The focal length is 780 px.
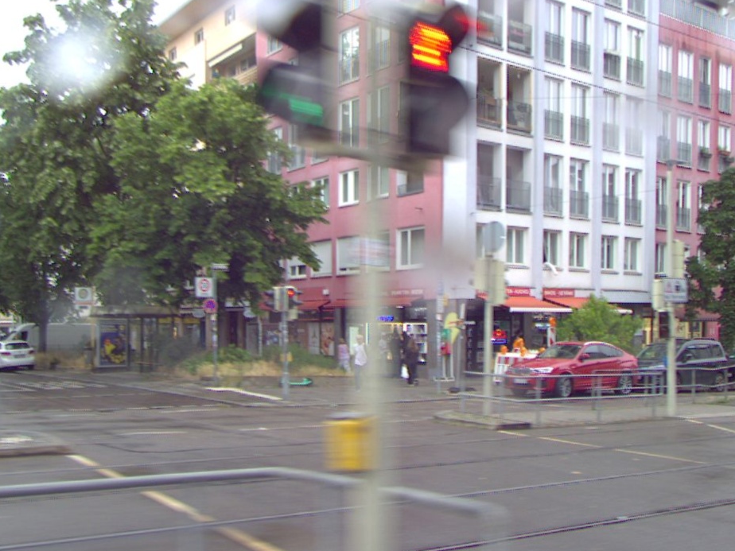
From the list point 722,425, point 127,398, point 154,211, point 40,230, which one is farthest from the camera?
point 40,230

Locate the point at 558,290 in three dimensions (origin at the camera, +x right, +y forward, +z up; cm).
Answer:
(766, 3275, -62)

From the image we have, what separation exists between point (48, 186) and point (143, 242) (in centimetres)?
1234

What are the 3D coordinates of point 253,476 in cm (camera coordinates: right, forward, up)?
(-123, 820, -208)

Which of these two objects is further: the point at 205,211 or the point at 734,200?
the point at 734,200

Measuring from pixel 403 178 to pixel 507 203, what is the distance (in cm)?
2889

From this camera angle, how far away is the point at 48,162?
33016 millimetres

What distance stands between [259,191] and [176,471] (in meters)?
19.8

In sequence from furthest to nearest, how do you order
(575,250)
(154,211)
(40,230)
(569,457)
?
(575,250) > (40,230) > (154,211) > (569,457)

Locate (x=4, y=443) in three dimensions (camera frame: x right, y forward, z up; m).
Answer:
(-4.50, 9.21, -1.98)

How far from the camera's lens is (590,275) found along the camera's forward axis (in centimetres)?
3409

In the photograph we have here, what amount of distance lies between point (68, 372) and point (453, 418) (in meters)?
20.7

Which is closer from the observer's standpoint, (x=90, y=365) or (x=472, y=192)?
(x=472, y=192)

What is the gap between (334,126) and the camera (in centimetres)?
288

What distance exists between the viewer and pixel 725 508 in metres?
7.45

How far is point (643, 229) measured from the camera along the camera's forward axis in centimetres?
3652

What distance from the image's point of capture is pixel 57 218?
1304 inches

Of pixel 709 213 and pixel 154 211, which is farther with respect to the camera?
pixel 709 213

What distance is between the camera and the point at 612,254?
35477mm

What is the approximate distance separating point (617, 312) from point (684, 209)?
39.3ft

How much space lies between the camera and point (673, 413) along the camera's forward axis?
16681mm

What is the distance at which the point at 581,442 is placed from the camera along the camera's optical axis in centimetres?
1179

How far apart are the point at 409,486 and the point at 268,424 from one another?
17.1ft
